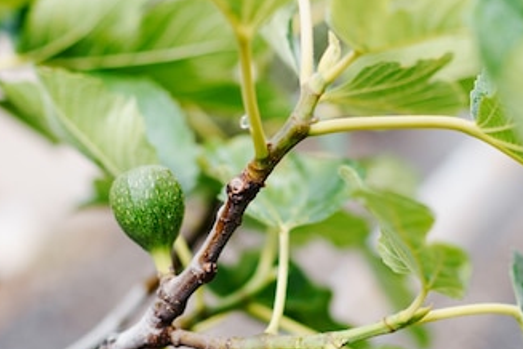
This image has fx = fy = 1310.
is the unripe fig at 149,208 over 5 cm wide No.
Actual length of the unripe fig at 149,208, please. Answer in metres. Estimated 0.035 m.
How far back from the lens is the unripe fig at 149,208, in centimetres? Approximately 42.4 cm.
